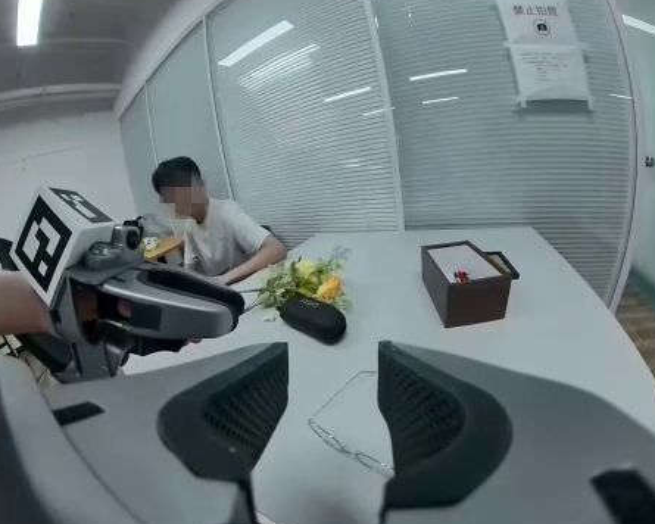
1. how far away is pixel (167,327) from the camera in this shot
14.1 cm.
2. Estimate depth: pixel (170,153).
159.5 cm.
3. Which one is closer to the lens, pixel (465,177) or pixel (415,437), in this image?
Pixel (415,437).
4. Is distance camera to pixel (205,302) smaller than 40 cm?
Yes.
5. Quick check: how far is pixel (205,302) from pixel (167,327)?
3.4 cm.
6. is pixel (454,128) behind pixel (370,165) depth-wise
No.
